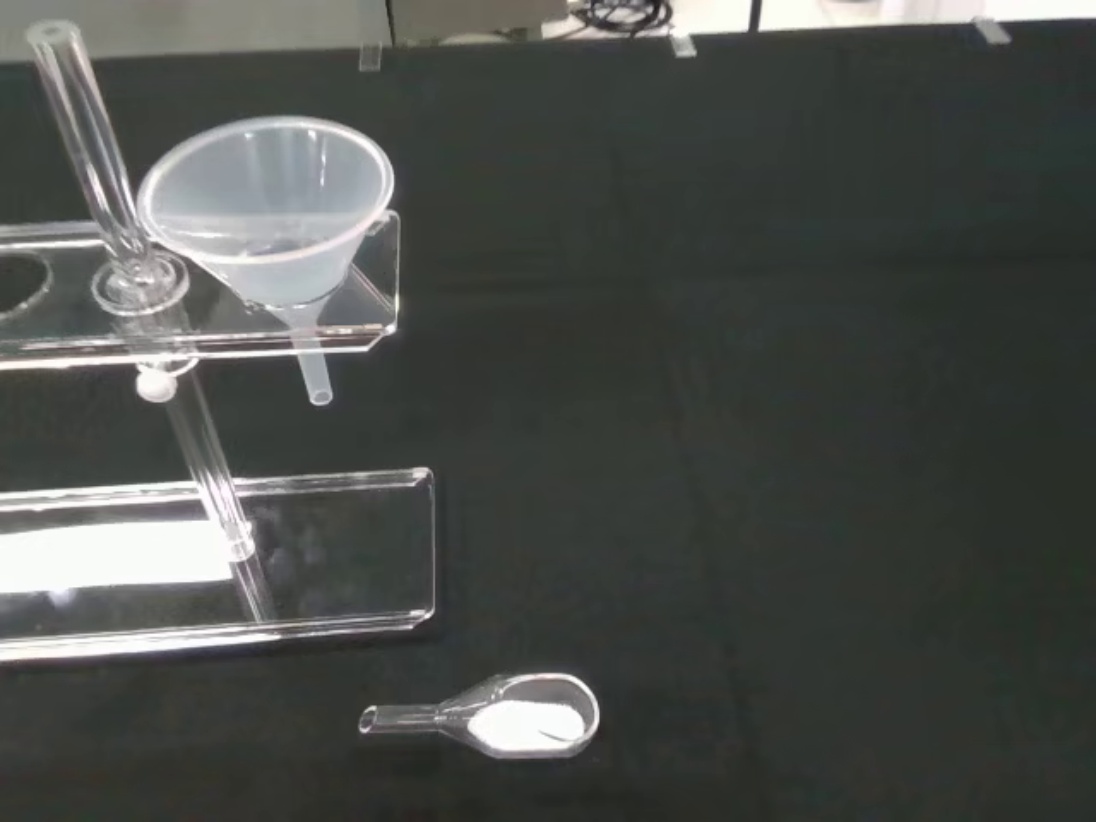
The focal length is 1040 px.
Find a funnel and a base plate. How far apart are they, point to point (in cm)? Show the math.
Funnel: at (268, 201), depth ≈ 41.2 cm
Base plate: at (120, 569), depth ≈ 53.2 cm
Difference in the image plane ≈ 19.4 cm
Depth difference = 53.2 - 41.2 = 12.0 cm
Straight-line distance = √(difference in the image plane² + depth difference²) = √(19.4² + 12.0²) = 22.8 cm
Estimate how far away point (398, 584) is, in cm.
52.6
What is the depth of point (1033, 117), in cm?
84.1
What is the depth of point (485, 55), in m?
0.900
